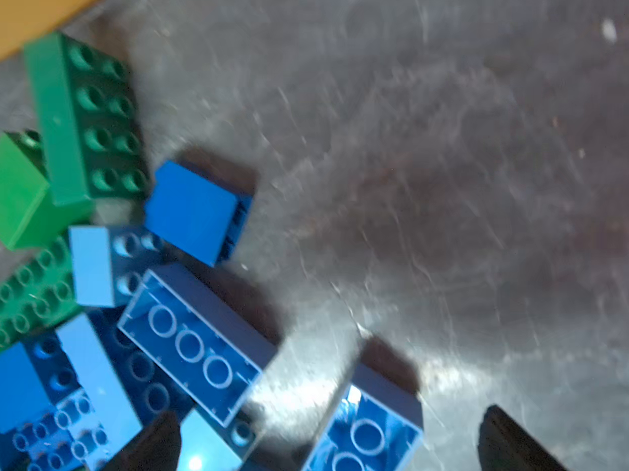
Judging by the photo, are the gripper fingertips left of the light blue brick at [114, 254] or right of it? Right
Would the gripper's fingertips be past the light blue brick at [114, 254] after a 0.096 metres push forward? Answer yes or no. Yes
